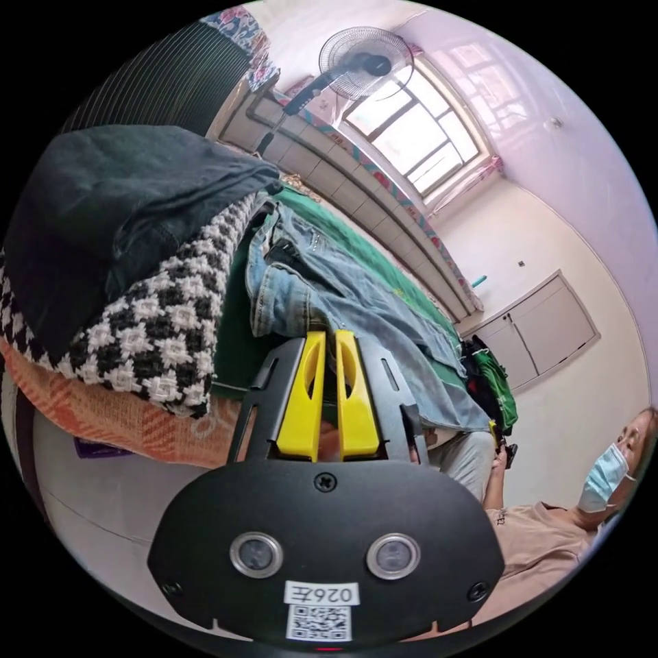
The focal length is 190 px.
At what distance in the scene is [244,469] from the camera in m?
0.048

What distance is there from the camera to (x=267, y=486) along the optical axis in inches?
1.76

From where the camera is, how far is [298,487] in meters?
0.045

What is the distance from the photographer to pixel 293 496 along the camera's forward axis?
0.043 m

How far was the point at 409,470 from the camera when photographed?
49 mm

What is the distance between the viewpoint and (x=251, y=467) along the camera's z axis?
49 millimetres

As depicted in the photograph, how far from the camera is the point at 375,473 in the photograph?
49mm

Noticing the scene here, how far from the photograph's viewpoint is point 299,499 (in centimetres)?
4.2

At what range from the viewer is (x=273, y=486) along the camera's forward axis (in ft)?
0.147
